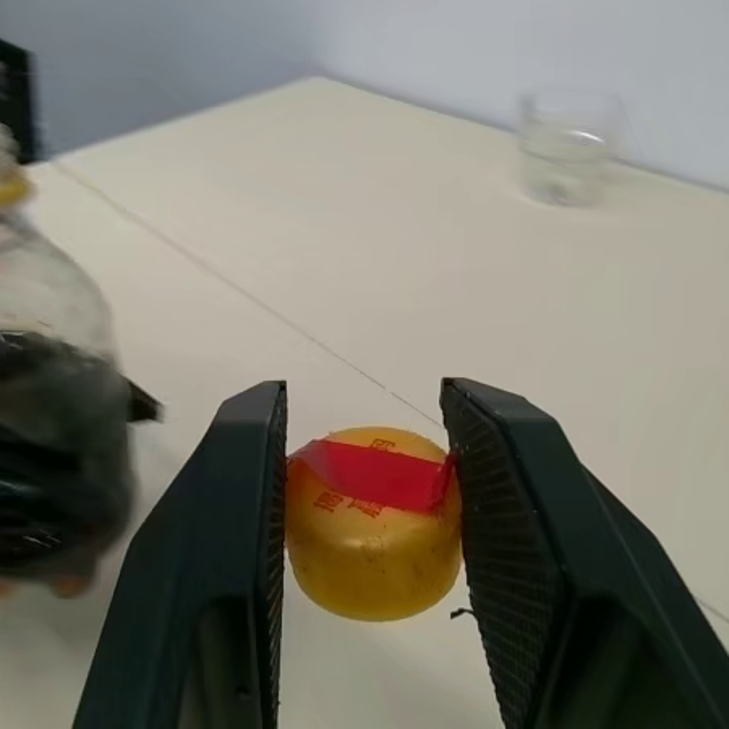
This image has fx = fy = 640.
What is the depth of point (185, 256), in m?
0.497
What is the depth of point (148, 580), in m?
0.061
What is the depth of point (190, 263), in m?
0.490
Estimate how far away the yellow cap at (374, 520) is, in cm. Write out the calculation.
Real size ~ 2.8 cm
Opposite edges: (374, 426), (374, 621)
Apparent size = 621 - 426 = 195 px
Depth = focal length * real size / apparent size = 640 * 2.8 / 195 = 9.2 cm
